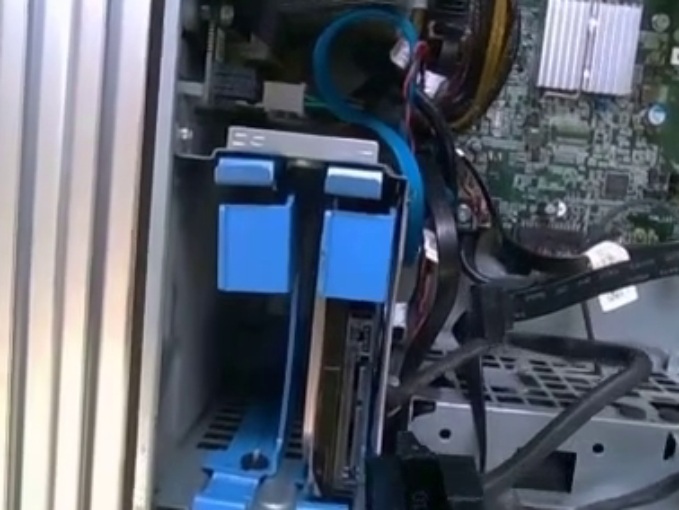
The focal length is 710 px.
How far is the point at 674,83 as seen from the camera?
1.082 feet

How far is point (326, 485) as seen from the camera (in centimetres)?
22.4

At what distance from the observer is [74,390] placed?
37.6cm

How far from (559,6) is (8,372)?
0.33 m

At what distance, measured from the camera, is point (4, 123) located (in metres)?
0.36

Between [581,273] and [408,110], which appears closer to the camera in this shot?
[408,110]

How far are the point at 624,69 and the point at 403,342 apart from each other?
0.550ft

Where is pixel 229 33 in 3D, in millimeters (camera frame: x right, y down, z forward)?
(-35, -71, 228)

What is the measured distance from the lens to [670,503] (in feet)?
0.87

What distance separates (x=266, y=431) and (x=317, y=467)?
2.45 inches

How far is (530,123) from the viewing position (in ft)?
1.09

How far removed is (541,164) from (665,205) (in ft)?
0.20

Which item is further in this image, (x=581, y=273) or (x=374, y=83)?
(x=581, y=273)

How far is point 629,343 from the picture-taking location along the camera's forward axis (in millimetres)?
356

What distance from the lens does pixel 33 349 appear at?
37.4cm

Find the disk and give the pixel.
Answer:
(363, 259)

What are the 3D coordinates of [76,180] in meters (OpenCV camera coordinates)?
(-0.133, -0.038, 0.363)

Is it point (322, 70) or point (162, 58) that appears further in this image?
point (322, 70)
